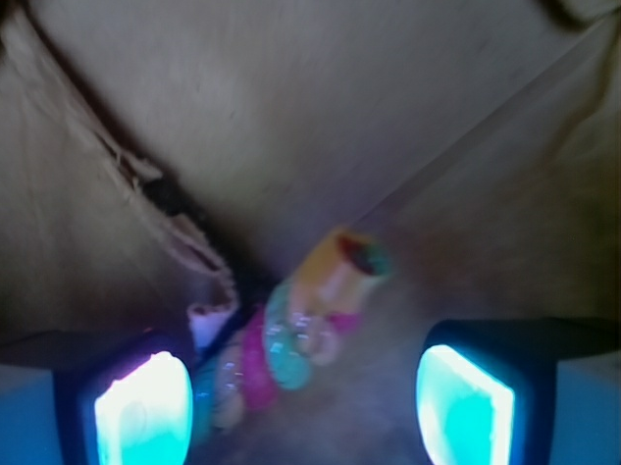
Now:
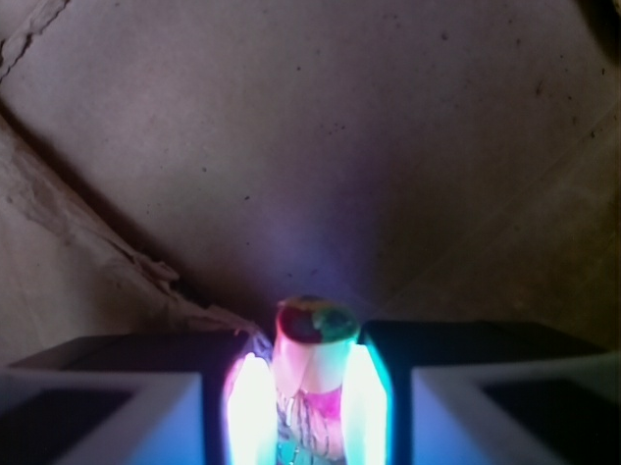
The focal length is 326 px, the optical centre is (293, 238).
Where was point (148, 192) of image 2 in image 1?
[149, 102]
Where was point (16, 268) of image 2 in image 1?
[27, 164]
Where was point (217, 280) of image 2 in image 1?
[201, 186]
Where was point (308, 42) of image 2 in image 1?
out of view
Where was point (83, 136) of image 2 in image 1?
[101, 51]
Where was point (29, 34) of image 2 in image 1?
out of view
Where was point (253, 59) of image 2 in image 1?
out of view
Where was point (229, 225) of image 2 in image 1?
[214, 136]
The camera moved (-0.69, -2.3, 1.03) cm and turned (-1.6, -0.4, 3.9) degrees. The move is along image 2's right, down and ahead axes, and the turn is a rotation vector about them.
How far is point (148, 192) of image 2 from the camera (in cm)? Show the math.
In image 1: (149, 102)
Lens distortion: small
With the camera's turn undone = (149, 102) rotated by (1.6, 0.4, -3.9) degrees = (141, 102)
Disparity in y = 102 - 192 = -90 px
Pixels from centre = 102 - 238 = -136 px
Depth = (focal length × move down - pixels from centre × move ahead) / disparity = (326 × (-2.3) - (-136) × 1.03) / (-90) = (-749.8 - (-140.08)) / (-90) = -609.72 / (-90) = 6.8 cm
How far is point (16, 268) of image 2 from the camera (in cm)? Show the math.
In image 1: (27, 164)
Lens distortion: too large to triangulate
Depth by eye ≈ 6.7 cm
